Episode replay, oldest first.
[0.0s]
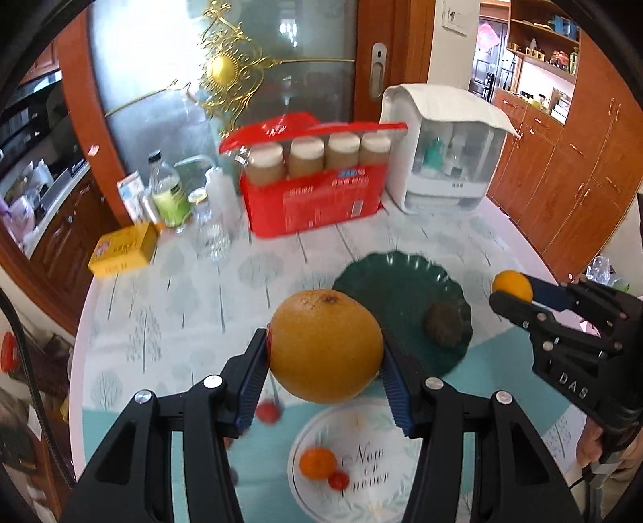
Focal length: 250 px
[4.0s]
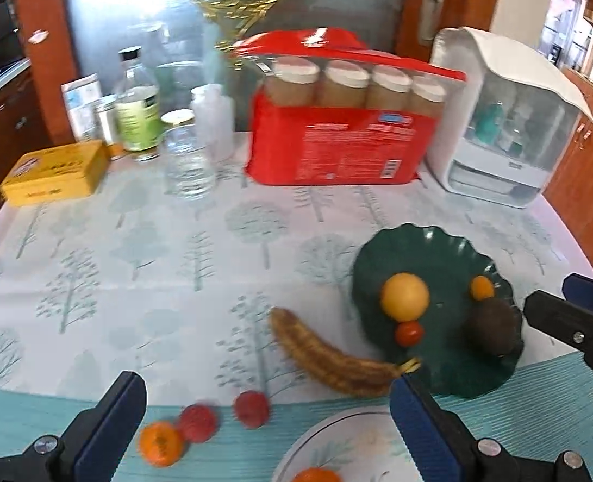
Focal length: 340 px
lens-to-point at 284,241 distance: 426 mm.
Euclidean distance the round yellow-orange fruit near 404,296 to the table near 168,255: 277 mm.
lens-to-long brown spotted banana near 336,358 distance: 288 mm.
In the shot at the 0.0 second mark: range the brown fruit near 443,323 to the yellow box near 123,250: 637 mm.
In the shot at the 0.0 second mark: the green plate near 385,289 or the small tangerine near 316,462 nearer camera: The small tangerine.
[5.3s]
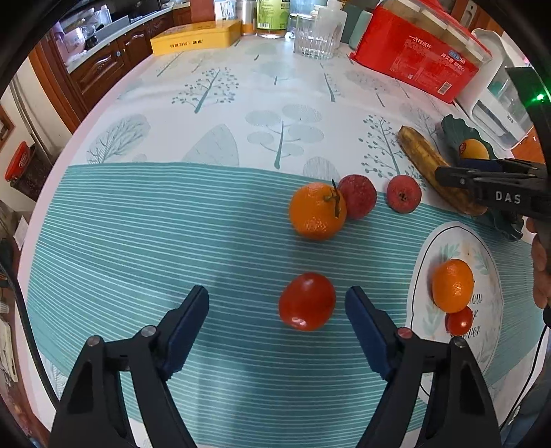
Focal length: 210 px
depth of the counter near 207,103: 206 mm.
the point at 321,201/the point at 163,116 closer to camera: The point at 321,201.
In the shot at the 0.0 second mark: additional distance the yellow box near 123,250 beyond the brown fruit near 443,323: 95 mm.
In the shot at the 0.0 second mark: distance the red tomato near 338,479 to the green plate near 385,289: 303 mm.
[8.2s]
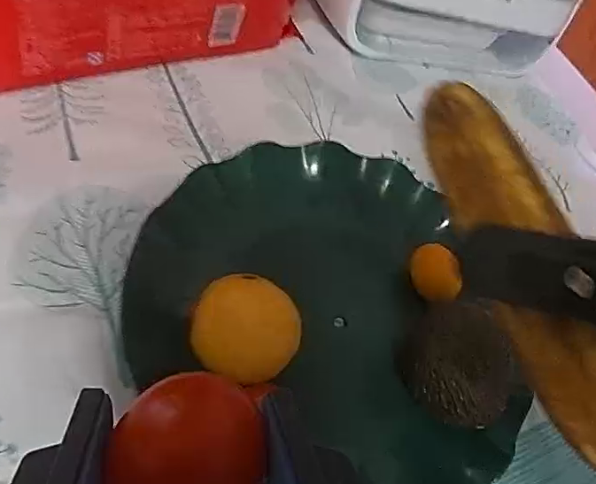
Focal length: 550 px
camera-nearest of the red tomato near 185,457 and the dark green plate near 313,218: The red tomato.
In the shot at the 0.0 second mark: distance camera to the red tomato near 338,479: 222 mm.
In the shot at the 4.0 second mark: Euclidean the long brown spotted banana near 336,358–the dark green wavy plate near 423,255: 211 mm.
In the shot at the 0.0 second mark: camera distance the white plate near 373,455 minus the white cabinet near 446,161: -187 mm.
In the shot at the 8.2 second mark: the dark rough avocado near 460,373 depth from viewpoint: 264 mm.
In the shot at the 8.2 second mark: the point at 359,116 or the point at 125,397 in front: The point at 125,397.
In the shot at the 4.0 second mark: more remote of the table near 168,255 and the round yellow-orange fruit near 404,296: The table.
